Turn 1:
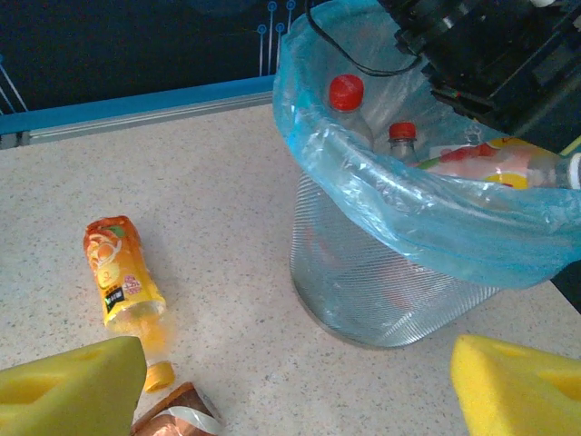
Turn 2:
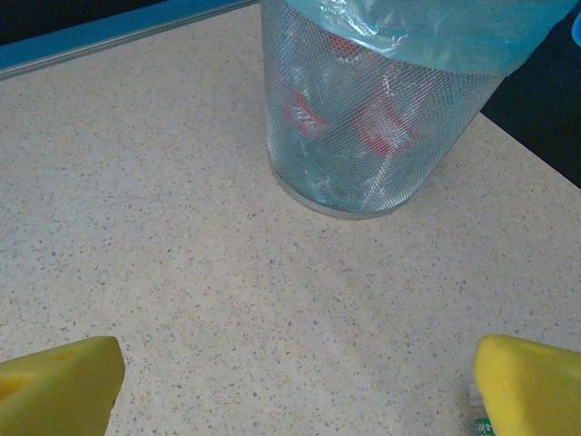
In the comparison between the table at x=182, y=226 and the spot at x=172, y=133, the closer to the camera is the table at x=182, y=226.
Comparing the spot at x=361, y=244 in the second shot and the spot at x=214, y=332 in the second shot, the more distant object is the spot at x=361, y=244 in the second shot.
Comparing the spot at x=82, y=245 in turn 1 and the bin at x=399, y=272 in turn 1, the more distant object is the spot at x=82, y=245 in turn 1.
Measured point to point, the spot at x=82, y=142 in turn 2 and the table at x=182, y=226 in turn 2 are 19.3 cm apart.
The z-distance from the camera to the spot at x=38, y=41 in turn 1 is 53.8 cm.
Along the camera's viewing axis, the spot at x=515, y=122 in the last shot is 52.5 cm out.
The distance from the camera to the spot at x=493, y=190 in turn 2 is 48.1 cm.
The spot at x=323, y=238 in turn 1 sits 30.6 cm from the camera.
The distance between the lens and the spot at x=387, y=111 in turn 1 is 38.5 cm.
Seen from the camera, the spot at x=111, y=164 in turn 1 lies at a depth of 54.4 cm.
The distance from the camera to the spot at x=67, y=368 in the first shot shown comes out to 7.1 cm.
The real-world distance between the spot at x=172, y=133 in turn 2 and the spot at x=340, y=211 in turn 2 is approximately 25.4 cm.
